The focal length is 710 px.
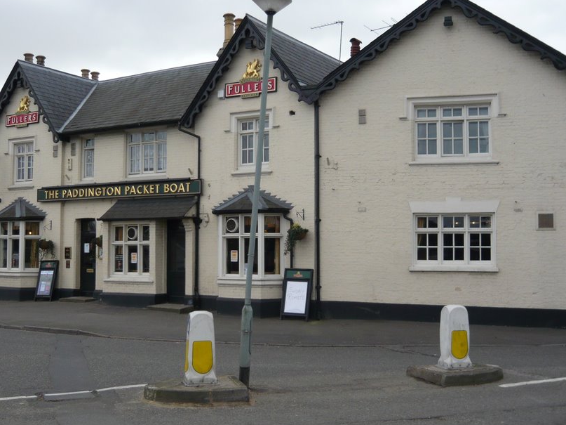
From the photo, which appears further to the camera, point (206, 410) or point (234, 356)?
point (234, 356)

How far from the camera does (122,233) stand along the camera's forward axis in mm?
22326

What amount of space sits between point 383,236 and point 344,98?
3.77 metres

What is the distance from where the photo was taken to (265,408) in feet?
28.8

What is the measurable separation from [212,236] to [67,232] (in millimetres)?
6299

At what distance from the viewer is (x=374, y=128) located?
1820 centimetres

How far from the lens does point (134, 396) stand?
947cm

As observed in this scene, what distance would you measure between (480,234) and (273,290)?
221 inches

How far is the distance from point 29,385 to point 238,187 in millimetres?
10531

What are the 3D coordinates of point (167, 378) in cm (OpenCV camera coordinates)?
(-175, 251, 1079)

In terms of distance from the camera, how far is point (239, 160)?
20.3 metres

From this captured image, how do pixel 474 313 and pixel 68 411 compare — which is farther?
pixel 474 313

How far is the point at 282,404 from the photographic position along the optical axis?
904 centimetres

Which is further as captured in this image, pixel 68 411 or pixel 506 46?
pixel 506 46

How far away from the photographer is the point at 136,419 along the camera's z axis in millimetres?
8170

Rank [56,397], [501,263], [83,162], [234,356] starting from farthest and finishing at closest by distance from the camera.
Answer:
[83,162], [501,263], [234,356], [56,397]

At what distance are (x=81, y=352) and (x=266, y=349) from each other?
11.7 ft

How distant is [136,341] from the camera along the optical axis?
603 inches

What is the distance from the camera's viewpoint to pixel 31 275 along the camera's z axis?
2435 centimetres

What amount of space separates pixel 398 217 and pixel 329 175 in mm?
2159

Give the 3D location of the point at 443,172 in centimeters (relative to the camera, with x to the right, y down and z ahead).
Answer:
(400, -100, 1752)

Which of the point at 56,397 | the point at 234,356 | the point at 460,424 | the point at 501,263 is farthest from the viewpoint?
the point at 501,263

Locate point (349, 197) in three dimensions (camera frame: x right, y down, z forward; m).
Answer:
(1.74, -0.40, 18.37)
